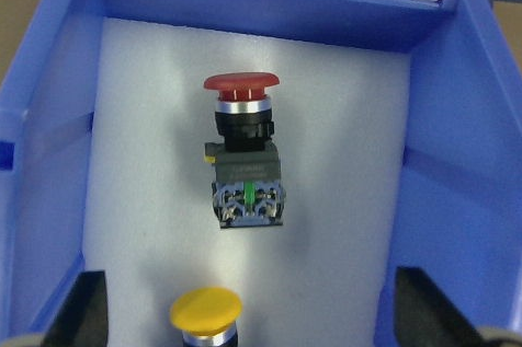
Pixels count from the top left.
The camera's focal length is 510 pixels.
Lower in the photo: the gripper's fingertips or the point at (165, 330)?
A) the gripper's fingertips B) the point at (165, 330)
B

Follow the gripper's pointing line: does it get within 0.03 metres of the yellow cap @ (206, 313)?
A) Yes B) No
B

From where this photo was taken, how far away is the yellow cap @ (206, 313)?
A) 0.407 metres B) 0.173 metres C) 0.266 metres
C

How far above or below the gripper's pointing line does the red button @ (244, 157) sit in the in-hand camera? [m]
up: 0.019 metres

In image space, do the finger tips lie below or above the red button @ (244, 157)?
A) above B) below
B

